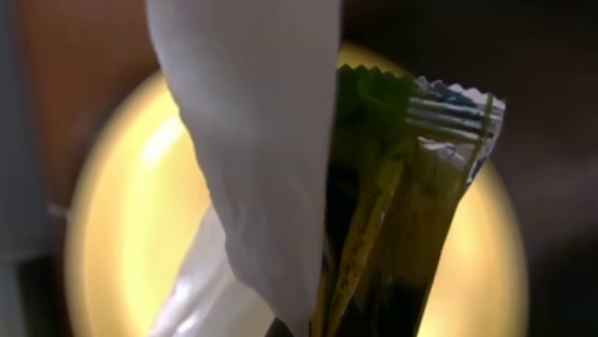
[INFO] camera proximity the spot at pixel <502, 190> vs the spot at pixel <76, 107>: the spot at pixel <502, 190>
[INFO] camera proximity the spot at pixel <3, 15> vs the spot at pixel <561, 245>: the spot at pixel <561, 245>
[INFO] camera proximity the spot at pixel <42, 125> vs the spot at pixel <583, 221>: the spot at pixel <583, 221>
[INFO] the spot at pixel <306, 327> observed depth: 8 cm
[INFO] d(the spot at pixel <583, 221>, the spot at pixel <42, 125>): 27 cm
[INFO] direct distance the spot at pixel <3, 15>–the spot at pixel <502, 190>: 28 cm
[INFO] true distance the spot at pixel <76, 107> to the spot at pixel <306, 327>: 23 cm
